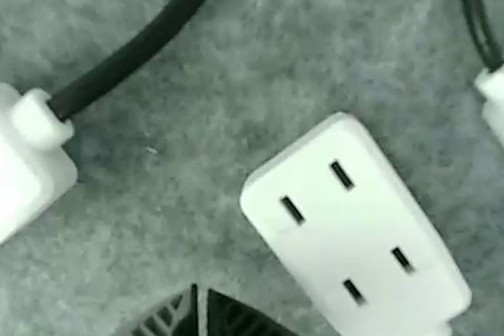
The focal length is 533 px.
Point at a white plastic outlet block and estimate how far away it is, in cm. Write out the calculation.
Pixel: (356, 239)
Edges: (305, 290), (419, 206)
Size in the image = √((419 − 305)² + (290 − 206)²) = 142 px
Actual size ≈ 2.9 cm
Depth = focal length × actual size / size in the image = 533 × 2.9 / 142 = 10.9 cm
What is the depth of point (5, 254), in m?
0.13
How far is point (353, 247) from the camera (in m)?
0.11
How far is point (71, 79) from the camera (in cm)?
12.1
